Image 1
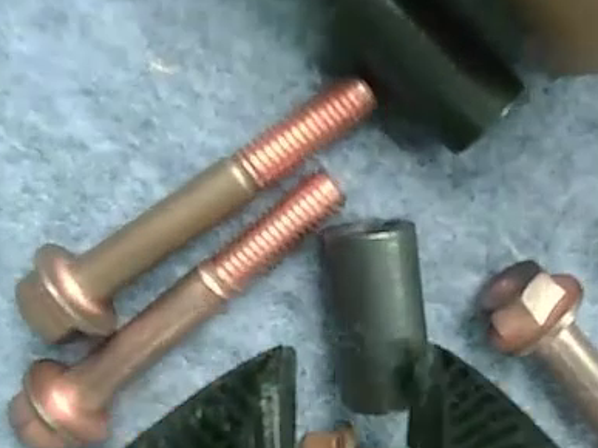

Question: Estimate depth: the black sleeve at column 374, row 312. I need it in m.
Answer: About 0.124 meters.

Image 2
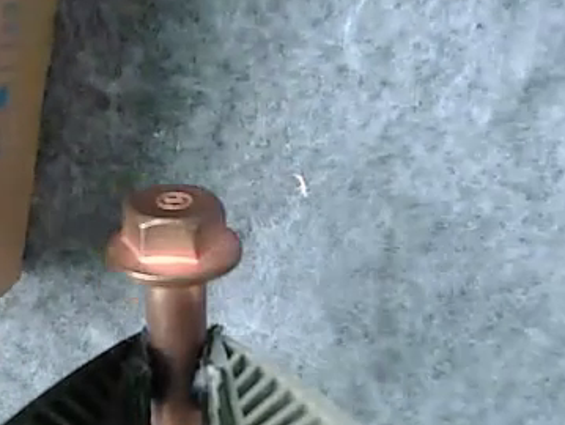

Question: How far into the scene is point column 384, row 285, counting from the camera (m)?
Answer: About 0.159 meters.

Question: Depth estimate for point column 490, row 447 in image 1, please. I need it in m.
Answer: About 0.095 meters.

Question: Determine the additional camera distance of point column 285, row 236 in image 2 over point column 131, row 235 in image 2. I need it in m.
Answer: About 0.050 meters.

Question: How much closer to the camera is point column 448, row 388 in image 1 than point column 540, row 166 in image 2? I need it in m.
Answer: 0.040 meters.

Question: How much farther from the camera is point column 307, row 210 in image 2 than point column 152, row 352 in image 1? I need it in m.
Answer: 0.021 meters.

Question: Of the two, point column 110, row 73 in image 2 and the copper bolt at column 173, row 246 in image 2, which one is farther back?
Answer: Point column 110, row 73 in image 2.

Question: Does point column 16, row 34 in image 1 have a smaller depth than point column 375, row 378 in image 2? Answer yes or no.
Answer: Yes.

